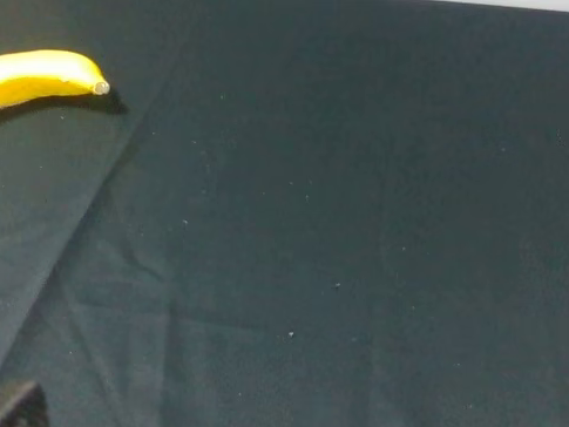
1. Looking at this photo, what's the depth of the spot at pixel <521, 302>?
Approx. 16.8 in
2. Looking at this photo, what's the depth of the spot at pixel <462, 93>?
Approx. 21.9 in
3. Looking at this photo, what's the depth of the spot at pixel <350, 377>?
Approx. 15.7 in
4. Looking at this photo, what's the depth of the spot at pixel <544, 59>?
Approx. 22.8 in
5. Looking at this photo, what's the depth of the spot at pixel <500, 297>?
Approx. 16.9 in
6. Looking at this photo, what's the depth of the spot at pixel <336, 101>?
Approx. 22.0 in
